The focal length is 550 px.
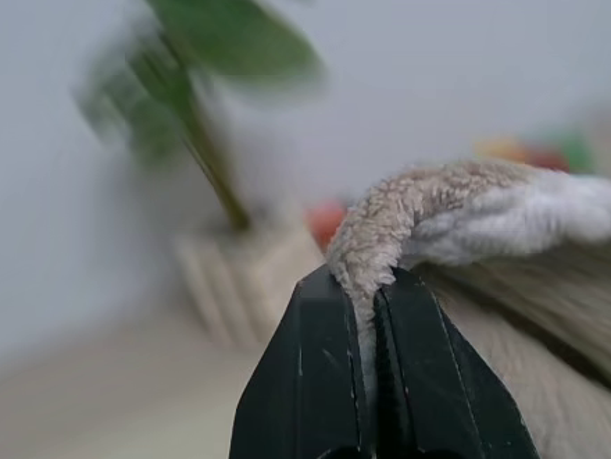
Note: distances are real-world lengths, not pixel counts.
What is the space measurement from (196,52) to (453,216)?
27.8 centimetres

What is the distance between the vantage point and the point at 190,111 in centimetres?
36.6

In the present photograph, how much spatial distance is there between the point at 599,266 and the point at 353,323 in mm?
55

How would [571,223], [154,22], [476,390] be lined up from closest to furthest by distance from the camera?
[476,390], [571,223], [154,22]

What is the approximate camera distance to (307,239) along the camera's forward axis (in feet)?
1.463

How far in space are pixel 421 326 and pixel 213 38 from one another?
30.2cm

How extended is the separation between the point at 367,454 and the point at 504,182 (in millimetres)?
53

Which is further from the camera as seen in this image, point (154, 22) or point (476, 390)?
point (154, 22)

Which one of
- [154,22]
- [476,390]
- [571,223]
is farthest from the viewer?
[154,22]

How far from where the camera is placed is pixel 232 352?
41.3 cm

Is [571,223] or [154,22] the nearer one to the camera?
[571,223]

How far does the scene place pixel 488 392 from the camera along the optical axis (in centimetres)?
6.7

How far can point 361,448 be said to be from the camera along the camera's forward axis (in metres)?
0.061

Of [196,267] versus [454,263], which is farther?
[196,267]

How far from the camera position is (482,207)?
0.090m

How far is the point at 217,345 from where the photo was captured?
426 millimetres

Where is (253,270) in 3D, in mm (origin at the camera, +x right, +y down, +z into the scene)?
(-38, 30, 399)

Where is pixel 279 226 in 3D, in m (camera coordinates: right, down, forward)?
(-0.020, -0.003, 0.421)

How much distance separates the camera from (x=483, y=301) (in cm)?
11.3

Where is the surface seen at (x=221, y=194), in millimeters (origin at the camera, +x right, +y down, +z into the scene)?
(-65, -27, 425)

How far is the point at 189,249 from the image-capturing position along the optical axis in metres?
0.426
